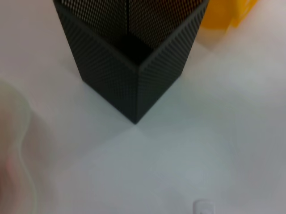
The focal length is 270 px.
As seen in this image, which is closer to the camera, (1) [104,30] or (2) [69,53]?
(1) [104,30]

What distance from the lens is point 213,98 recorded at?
261 mm

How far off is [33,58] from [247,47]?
0.708 ft

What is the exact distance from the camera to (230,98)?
0.26 meters

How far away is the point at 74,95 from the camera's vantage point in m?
0.26

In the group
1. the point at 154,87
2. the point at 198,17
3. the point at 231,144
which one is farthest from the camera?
the point at 231,144

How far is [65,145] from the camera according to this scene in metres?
0.24

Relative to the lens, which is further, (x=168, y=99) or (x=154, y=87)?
(x=168, y=99)

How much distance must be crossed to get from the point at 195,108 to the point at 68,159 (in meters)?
0.12

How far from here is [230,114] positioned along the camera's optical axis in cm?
25.7

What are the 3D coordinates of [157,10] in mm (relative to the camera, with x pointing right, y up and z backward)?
(14, 78, -219)

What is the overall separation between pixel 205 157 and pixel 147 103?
0.234ft

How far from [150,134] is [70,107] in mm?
79

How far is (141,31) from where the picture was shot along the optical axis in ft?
0.84

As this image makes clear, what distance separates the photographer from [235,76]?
27.0 cm

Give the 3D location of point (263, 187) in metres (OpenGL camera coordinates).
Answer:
(0.105, -0.067, -0.234)

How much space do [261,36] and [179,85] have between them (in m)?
0.11

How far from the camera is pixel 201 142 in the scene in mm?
246

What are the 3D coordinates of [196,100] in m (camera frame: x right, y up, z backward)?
(0.054, 0.008, -0.260)

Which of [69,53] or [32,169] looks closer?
[32,169]

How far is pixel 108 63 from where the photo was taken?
0.17 metres

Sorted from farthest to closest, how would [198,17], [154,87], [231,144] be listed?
[231,144], [154,87], [198,17]
